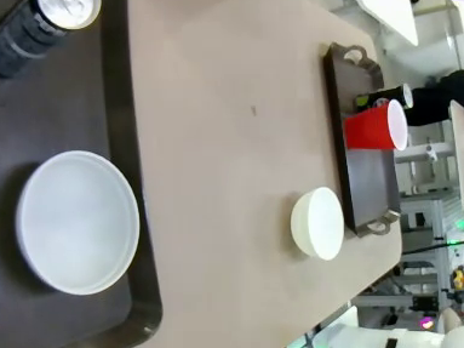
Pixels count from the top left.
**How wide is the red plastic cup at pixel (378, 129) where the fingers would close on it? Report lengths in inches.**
3.1 in.

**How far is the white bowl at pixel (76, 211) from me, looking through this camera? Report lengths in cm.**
36.1 cm.

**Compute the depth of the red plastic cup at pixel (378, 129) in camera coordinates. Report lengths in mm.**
802 mm.

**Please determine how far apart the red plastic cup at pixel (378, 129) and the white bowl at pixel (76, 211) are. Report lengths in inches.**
23.3 in.

